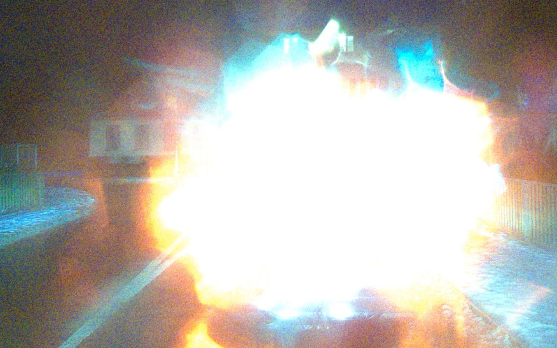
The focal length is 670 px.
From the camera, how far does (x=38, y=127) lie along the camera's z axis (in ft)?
204

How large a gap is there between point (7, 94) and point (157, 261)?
6104 cm

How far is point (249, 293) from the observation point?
4756mm

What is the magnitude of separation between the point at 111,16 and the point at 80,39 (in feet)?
12.3

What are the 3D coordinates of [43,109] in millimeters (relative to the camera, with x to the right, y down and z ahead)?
(-22409, -5884, 64328)

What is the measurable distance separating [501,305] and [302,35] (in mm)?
44621

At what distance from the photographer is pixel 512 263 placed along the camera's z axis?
8221 mm

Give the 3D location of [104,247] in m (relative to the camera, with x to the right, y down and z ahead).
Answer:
(-2.88, 1.15, 11.15)

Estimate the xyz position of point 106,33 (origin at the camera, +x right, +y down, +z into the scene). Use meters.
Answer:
(-17.14, -13.32, 66.61)

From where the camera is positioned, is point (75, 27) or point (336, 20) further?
point (75, 27)

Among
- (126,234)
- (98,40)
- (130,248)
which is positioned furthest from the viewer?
(98,40)

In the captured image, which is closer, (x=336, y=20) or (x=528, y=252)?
(x=528, y=252)

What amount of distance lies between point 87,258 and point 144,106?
57.2m

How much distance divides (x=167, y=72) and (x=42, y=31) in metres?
13.9

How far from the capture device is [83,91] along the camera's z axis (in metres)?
67.0

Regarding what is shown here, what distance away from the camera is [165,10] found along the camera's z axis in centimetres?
7484

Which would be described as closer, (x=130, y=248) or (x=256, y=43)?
(x=130, y=248)

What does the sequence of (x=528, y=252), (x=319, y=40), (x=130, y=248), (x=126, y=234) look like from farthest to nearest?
(x=319, y=40), (x=126, y=234), (x=130, y=248), (x=528, y=252)

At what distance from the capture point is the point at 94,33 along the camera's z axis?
66945mm

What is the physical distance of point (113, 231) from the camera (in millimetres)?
13137

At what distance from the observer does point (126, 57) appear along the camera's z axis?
229 feet

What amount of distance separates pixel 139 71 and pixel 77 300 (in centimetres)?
6535

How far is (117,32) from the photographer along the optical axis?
218ft
